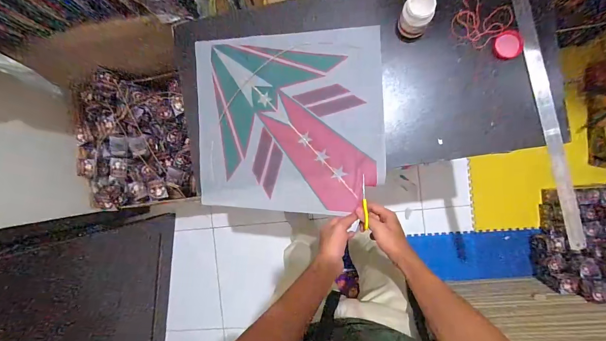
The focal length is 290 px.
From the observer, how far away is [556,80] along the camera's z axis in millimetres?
573

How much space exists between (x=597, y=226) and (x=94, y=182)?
187.1cm

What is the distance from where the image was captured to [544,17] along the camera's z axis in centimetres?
57.3

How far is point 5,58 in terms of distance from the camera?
731mm

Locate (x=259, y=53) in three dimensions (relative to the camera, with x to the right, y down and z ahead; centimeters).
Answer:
(-9.8, -26.2, 66.2)

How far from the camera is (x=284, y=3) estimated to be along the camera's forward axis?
0.85 metres

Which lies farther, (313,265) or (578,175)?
(578,175)

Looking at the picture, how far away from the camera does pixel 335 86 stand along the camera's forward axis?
63.8 centimetres

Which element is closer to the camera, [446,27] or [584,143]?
[446,27]

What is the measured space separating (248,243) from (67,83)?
38.71 inches

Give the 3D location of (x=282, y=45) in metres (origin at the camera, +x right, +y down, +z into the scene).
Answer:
(-0.046, -0.279, 0.662)

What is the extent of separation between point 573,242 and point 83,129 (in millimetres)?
1390

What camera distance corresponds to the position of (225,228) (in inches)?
57.64

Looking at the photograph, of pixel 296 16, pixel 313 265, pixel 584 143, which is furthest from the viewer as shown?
pixel 584 143

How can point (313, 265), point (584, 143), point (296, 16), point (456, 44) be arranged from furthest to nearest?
1. point (584, 143)
2. point (296, 16)
3. point (456, 44)
4. point (313, 265)

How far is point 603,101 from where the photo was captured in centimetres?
113.7

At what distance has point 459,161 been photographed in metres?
1.26

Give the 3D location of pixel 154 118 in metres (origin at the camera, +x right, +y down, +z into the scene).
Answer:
(-0.498, -0.176, 0.998)

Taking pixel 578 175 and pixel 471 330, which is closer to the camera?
pixel 471 330

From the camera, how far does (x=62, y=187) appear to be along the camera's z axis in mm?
1376

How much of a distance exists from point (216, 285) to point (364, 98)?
4.049 ft

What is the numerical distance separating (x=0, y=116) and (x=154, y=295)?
97.0 centimetres

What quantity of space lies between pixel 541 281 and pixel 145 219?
5.642ft
